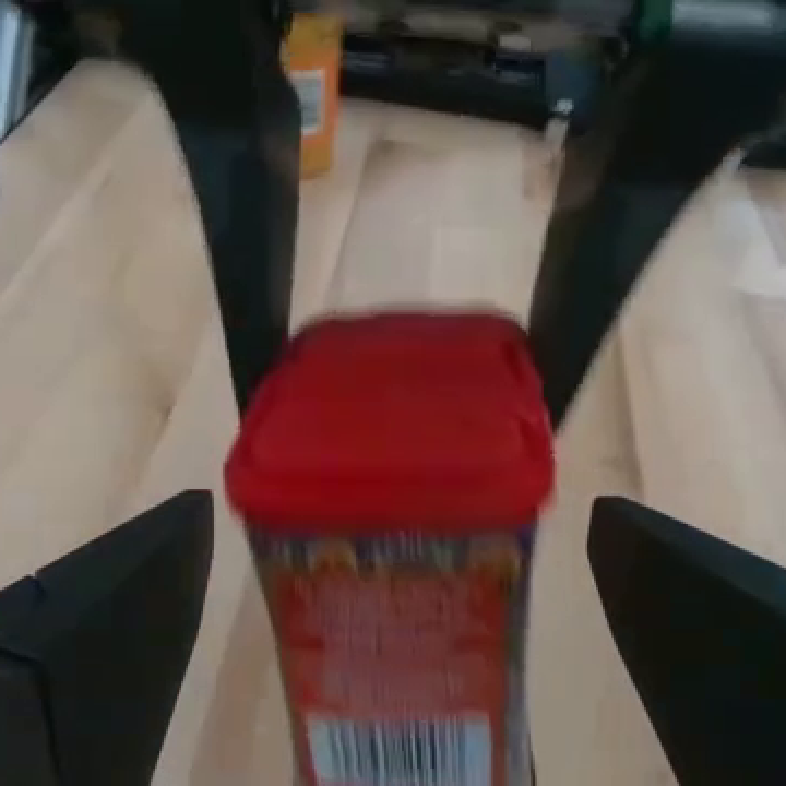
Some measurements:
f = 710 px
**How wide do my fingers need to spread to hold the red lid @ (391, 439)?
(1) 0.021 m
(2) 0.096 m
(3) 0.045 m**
3

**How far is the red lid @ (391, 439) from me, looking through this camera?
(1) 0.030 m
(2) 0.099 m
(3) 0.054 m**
2

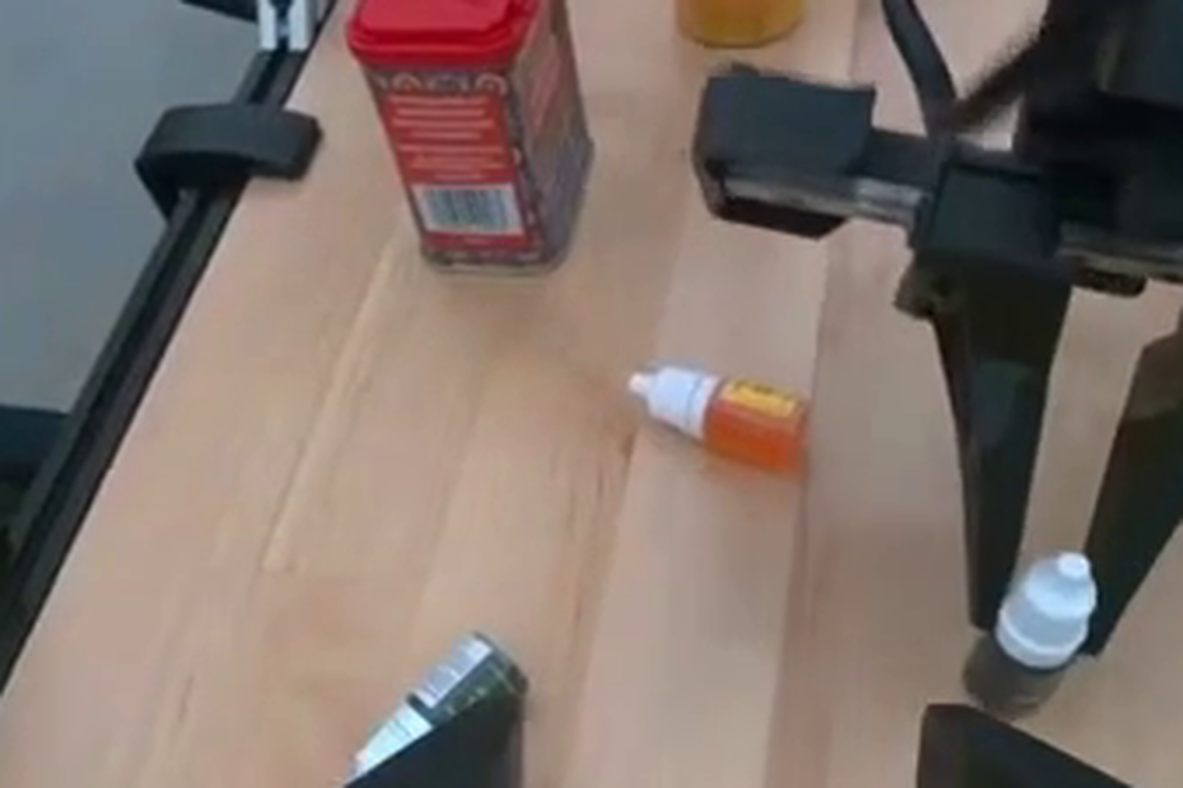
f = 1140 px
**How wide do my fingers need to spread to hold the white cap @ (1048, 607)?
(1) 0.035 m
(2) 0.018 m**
2

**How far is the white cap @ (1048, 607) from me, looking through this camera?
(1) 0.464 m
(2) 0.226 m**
2

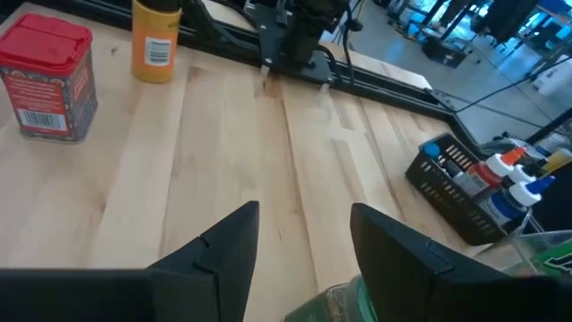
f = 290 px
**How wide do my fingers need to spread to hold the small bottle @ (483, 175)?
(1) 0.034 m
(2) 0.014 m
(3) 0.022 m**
1

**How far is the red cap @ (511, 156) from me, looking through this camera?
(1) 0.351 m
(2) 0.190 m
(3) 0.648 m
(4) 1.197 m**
1

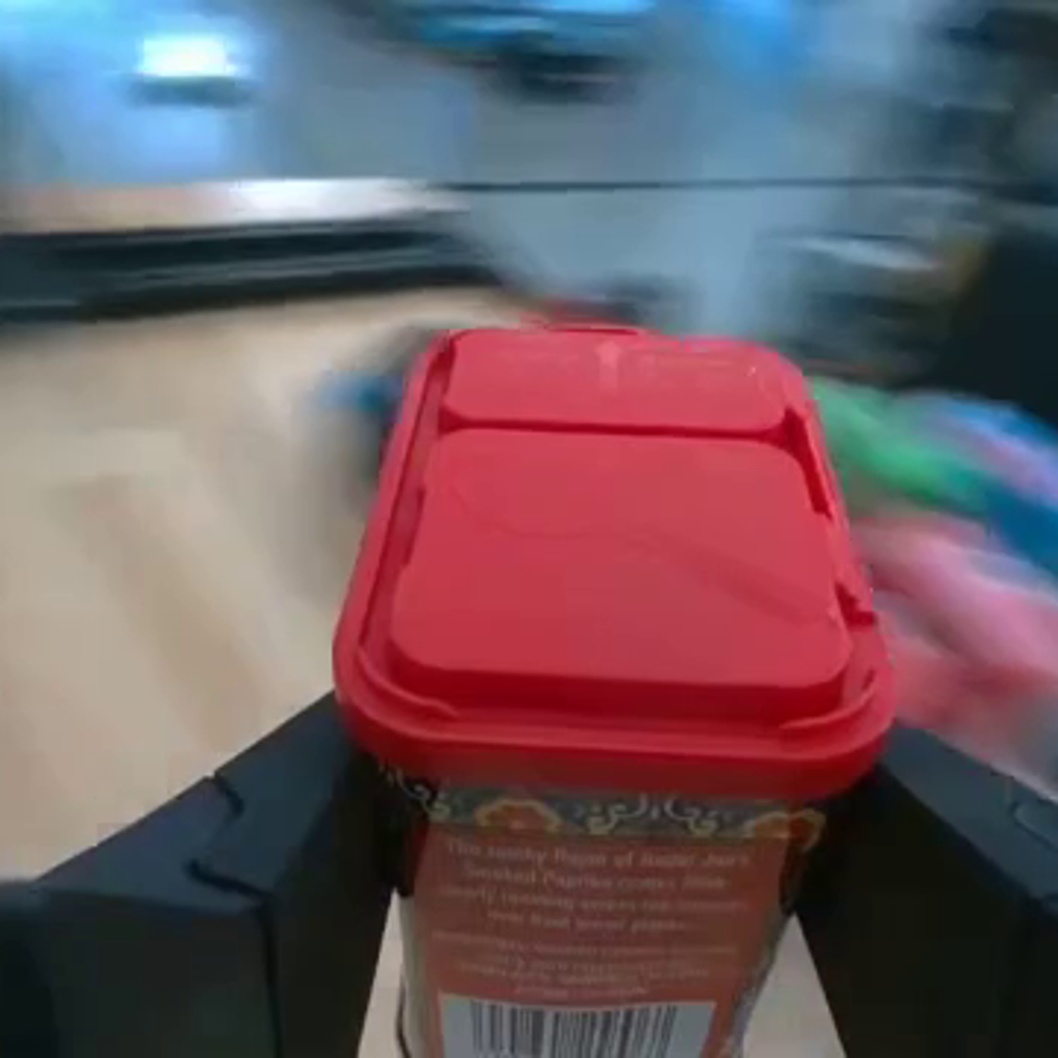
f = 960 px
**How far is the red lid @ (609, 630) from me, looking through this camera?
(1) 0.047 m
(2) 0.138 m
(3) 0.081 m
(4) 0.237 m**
3

